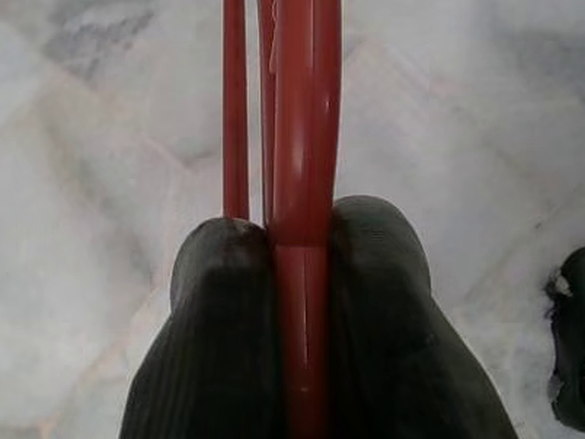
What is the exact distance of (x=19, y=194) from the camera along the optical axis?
0.662 metres

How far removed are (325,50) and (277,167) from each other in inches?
0.64

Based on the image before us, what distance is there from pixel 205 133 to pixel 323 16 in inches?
23.14

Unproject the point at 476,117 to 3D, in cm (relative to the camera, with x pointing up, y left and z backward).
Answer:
(10.7, -19.1, -63.3)

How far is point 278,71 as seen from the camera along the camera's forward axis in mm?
76

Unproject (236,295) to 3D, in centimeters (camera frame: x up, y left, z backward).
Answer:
(-0.9, 0.7, -6.9)

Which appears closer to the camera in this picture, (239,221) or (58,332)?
(239,221)

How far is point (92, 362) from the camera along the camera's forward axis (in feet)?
2.195

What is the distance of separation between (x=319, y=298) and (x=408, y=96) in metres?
0.589

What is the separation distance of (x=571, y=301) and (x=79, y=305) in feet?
1.729

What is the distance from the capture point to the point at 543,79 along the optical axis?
2.065 feet

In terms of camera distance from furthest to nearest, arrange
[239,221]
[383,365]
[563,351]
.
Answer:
[563,351]
[239,221]
[383,365]

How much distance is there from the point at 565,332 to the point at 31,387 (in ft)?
1.929

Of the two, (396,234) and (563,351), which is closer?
(396,234)

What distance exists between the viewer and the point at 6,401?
677 mm

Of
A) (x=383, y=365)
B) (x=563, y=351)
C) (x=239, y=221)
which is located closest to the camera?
(x=383, y=365)

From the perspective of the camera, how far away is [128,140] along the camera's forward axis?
25.69 inches

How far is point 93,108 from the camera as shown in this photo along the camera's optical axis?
0.653m

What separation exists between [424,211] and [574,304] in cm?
17.3

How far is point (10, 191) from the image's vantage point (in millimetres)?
662

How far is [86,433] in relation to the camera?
2.212ft

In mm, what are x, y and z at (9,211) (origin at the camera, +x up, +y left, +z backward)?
(9, 327, -663)

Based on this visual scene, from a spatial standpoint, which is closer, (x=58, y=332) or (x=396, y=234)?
(x=396, y=234)
